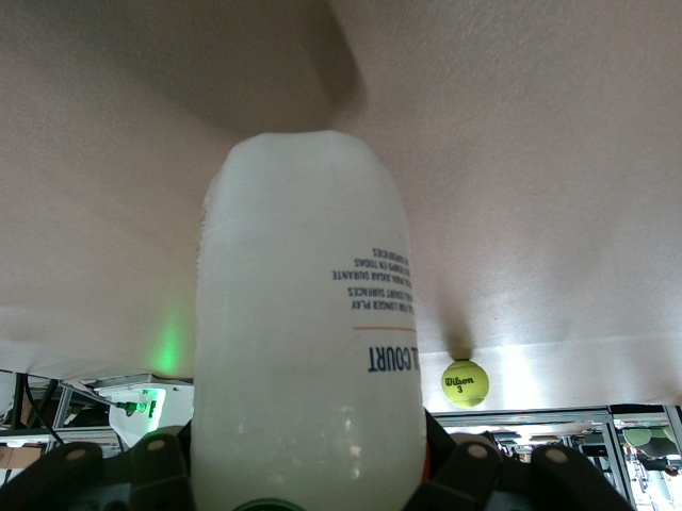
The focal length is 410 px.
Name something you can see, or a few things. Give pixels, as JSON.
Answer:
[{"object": "clear plastic ball can", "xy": [304, 340]}]

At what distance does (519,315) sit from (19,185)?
0.414m

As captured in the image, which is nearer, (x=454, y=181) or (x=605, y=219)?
(x=454, y=181)

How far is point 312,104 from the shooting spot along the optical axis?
16.8cm

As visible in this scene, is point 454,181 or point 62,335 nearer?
point 454,181

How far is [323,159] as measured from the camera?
12.4cm

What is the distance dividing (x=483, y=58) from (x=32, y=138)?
19.5 centimetres

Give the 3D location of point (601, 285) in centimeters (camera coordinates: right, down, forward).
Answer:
(21.8, 2.2, 34.7)

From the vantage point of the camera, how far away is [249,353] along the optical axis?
10.4 centimetres

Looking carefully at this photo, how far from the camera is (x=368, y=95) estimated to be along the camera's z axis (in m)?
0.164

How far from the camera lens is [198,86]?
15.9 cm

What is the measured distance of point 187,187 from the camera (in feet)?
0.715

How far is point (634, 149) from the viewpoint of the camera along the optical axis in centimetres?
19.4

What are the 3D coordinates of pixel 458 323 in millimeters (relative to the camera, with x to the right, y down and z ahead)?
(120, 66, 433)

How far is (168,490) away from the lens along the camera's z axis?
86 millimetres

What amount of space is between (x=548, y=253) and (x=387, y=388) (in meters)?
0.231

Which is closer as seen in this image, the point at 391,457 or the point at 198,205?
the point at 391,457

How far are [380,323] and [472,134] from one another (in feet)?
0.374
